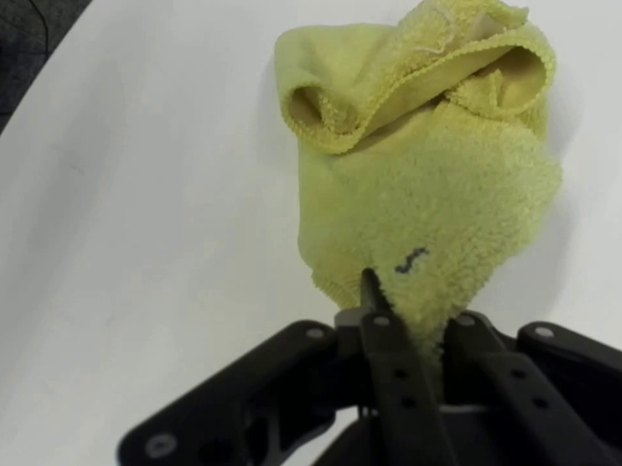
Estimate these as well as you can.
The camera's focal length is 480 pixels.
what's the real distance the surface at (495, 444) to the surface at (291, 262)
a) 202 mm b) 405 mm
a)
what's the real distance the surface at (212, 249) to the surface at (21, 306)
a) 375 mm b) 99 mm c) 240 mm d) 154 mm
d)
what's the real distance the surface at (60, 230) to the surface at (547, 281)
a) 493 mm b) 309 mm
b)
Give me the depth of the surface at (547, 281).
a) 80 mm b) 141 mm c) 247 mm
c)
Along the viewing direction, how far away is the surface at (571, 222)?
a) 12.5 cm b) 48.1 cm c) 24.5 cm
c)
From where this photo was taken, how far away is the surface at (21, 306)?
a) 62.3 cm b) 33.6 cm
b)
